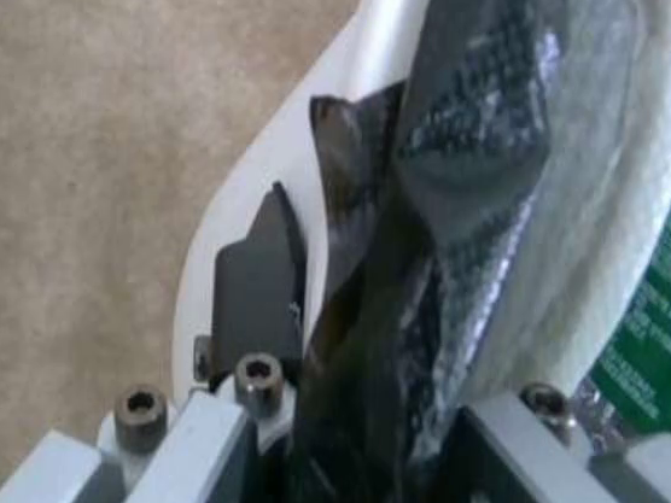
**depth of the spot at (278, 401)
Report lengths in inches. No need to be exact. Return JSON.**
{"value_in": 4}

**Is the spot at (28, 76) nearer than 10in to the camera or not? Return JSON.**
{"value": false}

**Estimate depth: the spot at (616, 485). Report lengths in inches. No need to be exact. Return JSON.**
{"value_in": 3}

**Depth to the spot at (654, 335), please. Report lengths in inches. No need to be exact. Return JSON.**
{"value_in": 6}

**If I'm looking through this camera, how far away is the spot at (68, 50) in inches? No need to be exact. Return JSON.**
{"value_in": 20}

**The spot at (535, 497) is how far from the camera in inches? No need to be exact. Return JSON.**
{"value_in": 3}

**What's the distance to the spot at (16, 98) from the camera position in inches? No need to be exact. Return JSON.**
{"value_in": 18}

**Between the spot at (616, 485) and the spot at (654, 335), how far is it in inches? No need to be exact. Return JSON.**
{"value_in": 3}

